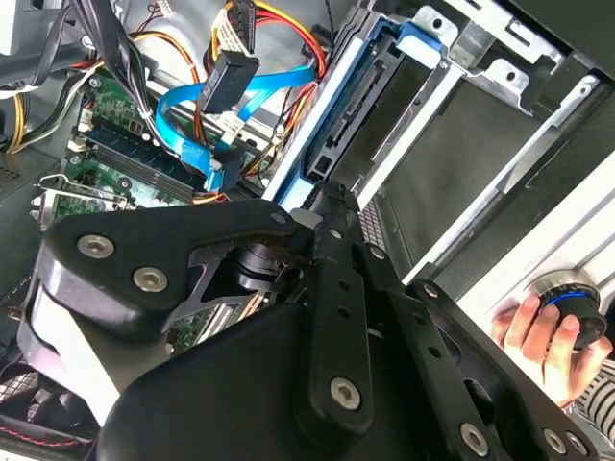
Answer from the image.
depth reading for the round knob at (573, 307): 365mm
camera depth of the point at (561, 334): 348mm
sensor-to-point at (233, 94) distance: 138mm
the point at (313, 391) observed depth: 61mm
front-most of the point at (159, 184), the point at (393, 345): The point at (393, 345)
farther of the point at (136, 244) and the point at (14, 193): The point at (14, 193)
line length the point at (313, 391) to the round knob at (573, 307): 402mm
